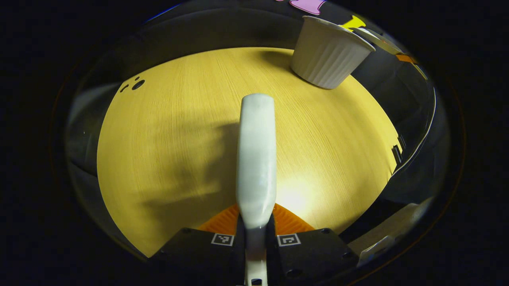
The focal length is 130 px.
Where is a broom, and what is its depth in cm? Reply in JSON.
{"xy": [256, 159], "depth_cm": 10.2}
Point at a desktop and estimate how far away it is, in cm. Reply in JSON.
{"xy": [167, 139], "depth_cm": 16.9}
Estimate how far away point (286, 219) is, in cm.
9.2
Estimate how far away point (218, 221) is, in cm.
8.9
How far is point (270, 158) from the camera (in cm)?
10.3
